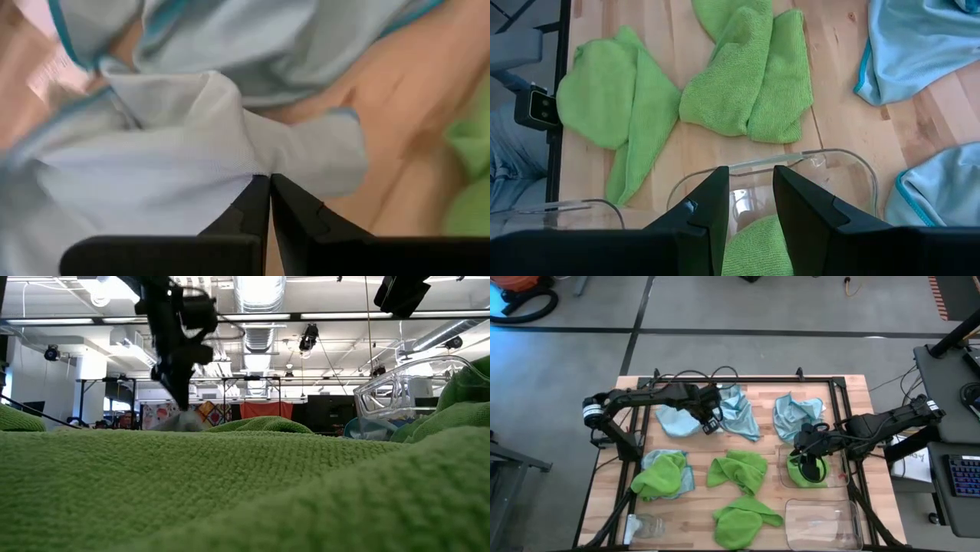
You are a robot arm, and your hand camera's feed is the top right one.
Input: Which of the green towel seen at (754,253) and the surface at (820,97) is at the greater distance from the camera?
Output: The surface at (820,97).
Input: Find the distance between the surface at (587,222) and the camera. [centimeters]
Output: About 33.3 centimeters.
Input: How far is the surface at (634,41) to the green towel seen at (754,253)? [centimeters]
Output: About 33.0 centimeters.
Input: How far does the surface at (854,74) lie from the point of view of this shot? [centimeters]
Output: About 32.1 centimeters.
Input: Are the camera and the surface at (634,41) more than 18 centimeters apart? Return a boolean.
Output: True
